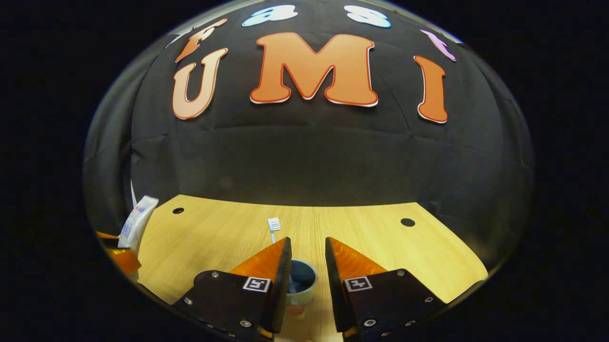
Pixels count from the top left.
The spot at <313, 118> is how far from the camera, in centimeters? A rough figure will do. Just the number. 38
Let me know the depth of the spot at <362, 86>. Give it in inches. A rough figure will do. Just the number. 13
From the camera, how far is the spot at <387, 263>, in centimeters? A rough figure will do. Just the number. 24
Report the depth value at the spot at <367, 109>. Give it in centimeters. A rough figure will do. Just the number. 36
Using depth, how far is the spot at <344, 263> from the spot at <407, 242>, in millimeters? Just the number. 343
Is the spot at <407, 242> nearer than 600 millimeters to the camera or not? Yes
